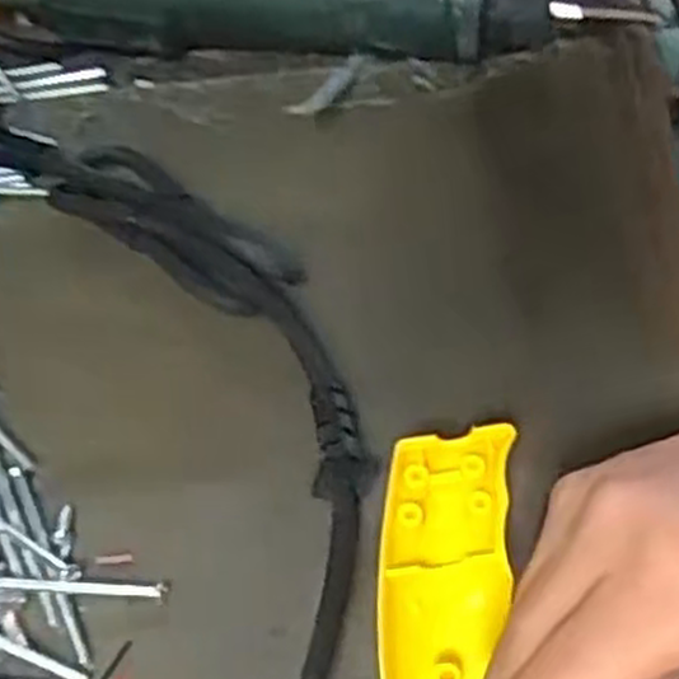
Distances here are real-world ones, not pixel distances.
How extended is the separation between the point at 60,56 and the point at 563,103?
21.0 cm

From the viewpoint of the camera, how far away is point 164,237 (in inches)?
13.83

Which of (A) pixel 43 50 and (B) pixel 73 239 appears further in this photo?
(A) pixel 43 50

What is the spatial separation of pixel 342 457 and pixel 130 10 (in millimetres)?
225

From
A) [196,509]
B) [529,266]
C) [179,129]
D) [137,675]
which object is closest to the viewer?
[137,675]

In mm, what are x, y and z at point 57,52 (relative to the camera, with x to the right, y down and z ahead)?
(-118, -117, 434)

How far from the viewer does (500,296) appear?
354mm

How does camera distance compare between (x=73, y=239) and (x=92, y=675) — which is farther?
(x=73, y=239)

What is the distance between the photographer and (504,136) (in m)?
0.401

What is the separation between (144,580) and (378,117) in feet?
0.687

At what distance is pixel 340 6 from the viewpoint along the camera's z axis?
40.9 centimetres

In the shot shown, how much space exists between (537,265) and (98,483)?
174mm

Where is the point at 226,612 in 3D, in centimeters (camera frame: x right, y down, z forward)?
(-3.3, 8.1, 28.0)

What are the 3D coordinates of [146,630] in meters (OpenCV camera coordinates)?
(-0.056, 0.085, 0.279)

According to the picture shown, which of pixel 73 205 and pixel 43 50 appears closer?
pixel 73 205

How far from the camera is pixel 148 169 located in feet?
1.267

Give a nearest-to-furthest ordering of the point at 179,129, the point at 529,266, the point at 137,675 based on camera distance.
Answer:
the point at 137,675
the point at 529,266
the point at 179,129

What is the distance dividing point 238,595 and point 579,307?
157mm

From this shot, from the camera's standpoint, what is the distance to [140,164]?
1.272ft

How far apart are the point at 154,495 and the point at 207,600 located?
0.040 meters

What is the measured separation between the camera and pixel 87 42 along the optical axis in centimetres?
42.8

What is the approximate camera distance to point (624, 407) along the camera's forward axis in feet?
1.013

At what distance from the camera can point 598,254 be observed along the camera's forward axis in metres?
0.361
